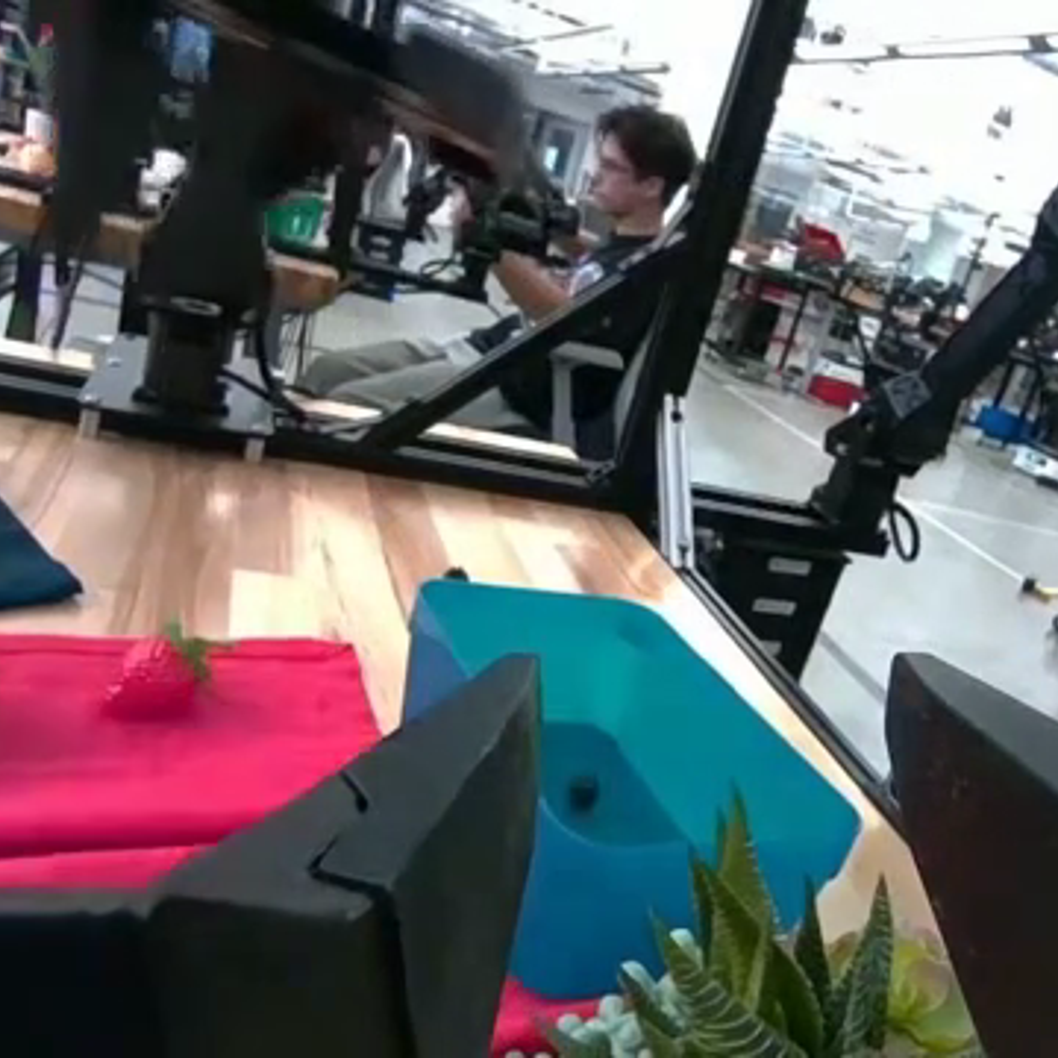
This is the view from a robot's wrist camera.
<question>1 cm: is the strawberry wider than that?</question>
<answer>Yes.</answer>
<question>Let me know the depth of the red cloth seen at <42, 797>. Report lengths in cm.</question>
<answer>32.2 cm.</answer>
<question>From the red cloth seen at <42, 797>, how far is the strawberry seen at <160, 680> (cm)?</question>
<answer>7.3 cm.</answer>
